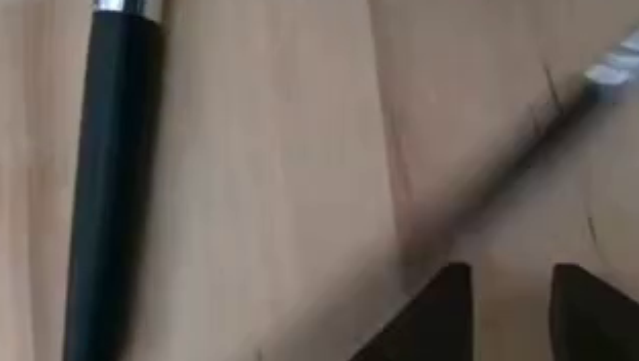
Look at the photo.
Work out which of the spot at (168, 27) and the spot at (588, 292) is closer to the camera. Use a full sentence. From the camera's viewpoint, the closer of the spot at (168, 27) and the spot at (588, 292) is the spot at (588, 292).
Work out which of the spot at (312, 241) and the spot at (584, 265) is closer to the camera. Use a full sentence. From the camera's viewpoint, the closer of the spot at (312, 241) and the spot at (584, 265) is the spot at (584, 265).
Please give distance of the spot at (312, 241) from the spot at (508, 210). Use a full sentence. From the spot at (312, 241) to the spot at (508, 210) it is 1.4 inches.
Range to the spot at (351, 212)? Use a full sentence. The spot at (351, 212) lies at roughly 4.7 inches from the camera.
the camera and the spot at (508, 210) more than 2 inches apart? yes
